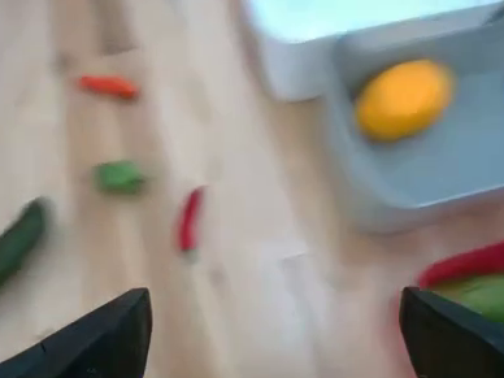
If this photo were printed on thin paper and viewed from the back against a light, which side would the red chili at (104, 85) be on, left or right?
right
If I slice the image with a vertical cut through the gripper, which piece, right or left, would not contain the yellow lemon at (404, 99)?
left
Does a push to the left in the image carry the red chili at (104, 85) away from or toward the yellow lemon?
away from
